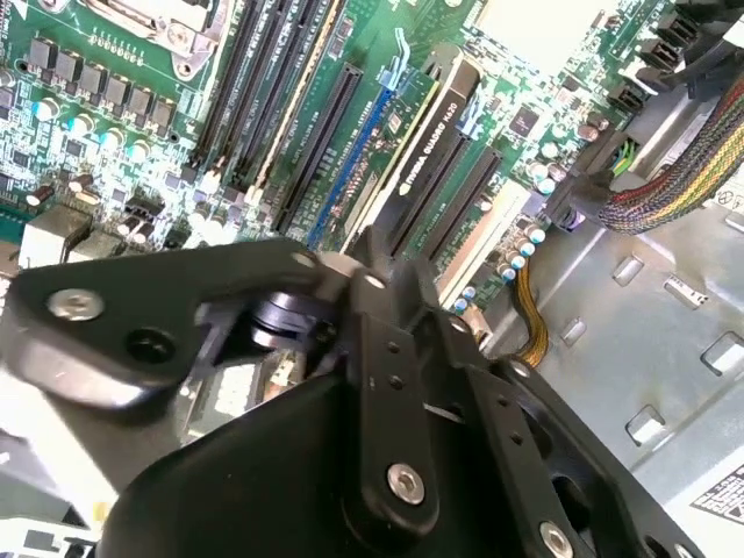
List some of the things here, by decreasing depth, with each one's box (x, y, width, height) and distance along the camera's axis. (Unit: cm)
braided cable bundle: [513, 259, 36, 108], 22.2 cm
braided cable bundle: [599, 74, 145, 161], 16.2 cm
green motherboard: [0, 0, 674, 312], 16.2 cm

